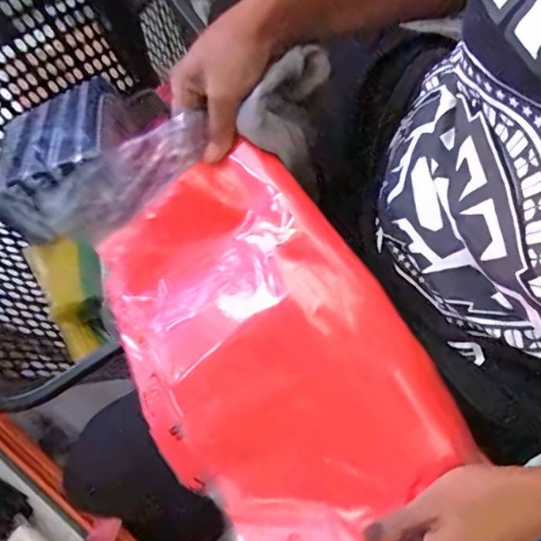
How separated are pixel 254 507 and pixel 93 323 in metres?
0.439

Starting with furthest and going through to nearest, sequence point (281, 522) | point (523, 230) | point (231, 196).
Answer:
point (231, 196), point (281, 522), point (523, 230)

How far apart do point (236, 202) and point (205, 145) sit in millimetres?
50

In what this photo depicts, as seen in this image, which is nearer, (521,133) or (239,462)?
(521,133)

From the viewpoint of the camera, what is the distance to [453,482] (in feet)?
1.012

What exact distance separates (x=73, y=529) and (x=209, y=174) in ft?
1.324

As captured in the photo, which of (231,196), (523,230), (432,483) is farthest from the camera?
(231,196)

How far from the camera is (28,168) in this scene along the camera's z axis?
71.4 centimetres

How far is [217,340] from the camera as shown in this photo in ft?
1.361

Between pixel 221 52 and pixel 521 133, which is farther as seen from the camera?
pixel 221 52

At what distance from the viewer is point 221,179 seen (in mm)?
411

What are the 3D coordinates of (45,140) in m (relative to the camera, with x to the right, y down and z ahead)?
(-0.303, -0.176, 0.732)

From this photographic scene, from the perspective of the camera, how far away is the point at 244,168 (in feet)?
1.327

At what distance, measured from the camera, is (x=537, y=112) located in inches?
8.95

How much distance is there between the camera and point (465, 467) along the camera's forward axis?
31.2 centimetres

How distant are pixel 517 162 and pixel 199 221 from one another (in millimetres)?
250

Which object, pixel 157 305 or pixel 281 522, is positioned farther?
pixel 157 305

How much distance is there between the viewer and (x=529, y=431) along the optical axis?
0.359m

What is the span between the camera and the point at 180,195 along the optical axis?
0.419 meters

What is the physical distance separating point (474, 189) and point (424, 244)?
3.24 inches

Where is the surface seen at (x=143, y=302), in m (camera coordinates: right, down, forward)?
(-0.107, 0.028, 0.445)

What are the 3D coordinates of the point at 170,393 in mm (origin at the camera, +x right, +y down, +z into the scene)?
(-78, 98, 409)

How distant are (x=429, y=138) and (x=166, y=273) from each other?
234 millimetres
